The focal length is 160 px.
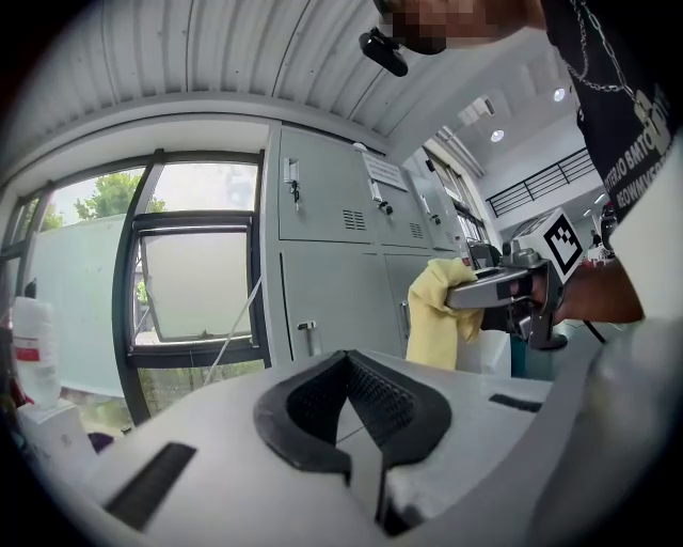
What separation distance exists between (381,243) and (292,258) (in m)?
0.273

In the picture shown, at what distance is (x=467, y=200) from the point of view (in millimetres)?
4104

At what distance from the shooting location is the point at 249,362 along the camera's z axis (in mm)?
771

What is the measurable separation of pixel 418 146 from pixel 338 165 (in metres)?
1.600

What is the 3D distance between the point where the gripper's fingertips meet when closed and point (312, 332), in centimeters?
20.9

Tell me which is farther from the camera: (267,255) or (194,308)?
(194,308)

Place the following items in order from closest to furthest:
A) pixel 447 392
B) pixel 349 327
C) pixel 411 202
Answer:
pixel 447 392, pixel 349 327, pixel 411 202

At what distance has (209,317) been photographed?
84.8cm

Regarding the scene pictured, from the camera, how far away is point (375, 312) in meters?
0.393

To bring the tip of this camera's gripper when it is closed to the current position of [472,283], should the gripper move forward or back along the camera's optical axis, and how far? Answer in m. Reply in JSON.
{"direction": "forward", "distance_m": 0.046}

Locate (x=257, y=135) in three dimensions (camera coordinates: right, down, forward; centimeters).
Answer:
(-69.2, -111.6, 99.1)

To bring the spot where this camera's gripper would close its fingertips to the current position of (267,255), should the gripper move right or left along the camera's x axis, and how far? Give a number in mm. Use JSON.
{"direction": "left", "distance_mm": 163}

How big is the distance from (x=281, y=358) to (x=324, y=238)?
28.1 centimetres

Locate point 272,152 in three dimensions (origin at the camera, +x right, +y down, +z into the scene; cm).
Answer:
(-20.2, -34.5, 38.2)

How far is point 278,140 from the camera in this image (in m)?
0.401

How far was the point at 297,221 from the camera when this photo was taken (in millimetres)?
367

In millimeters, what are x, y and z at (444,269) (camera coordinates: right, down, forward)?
(114, -2, 163)

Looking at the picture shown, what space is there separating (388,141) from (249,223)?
169.1 cm

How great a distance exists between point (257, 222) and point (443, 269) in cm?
113.7

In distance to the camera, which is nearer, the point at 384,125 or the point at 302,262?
the point at 302,262

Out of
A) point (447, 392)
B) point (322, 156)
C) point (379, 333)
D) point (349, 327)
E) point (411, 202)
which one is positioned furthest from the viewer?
point (411, 202)

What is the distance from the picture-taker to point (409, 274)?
1.636 feet

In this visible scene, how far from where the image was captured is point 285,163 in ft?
1.280

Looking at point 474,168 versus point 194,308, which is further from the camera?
point 474,168

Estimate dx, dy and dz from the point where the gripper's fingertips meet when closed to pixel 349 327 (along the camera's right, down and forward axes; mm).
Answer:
(8, 71, 235)

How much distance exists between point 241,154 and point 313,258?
1512 mm

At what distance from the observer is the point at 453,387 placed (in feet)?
0.167
